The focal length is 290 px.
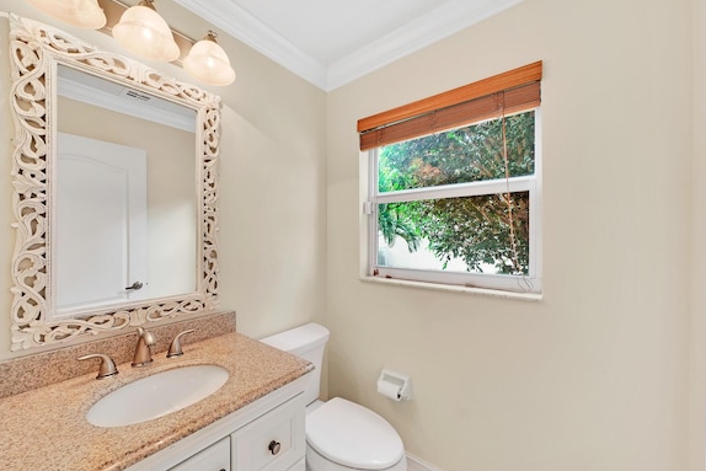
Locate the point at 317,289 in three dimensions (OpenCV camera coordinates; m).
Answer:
(-0.23, 0.34, 1.81)

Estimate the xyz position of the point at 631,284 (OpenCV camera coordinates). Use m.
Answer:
(0.95, 0.17, 1.04)

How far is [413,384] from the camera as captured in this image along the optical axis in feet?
5.01

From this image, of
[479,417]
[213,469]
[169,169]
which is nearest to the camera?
[213,469]

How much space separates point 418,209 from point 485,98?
61 cm

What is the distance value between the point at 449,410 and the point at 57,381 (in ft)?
5.06

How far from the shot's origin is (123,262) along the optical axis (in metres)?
1.02

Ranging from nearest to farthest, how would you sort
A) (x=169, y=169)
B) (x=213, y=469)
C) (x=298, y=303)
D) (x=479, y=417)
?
(x=213, y=469) → (x=169, y=169) → (x=479, y=417) → (x=298, y=303)

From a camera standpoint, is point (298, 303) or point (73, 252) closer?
point (73, 252)

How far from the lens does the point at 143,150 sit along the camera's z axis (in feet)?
3.51

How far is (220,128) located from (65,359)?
1.02 m

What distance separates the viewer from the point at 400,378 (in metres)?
1.55

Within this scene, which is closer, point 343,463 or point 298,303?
point 343,463

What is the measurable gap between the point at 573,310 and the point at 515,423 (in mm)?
547

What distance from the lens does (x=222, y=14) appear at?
127 centimetres

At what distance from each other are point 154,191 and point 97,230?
23 cm

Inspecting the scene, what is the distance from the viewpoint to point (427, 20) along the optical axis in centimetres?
139

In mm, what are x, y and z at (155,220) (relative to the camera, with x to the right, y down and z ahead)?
(-786, -60, 1105)

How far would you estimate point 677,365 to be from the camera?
0.98m

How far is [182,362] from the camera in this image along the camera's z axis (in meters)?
1.03

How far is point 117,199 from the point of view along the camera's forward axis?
100 cm

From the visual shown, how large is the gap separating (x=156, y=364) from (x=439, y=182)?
4.81 feet

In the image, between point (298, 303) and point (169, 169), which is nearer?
point (169, 169)
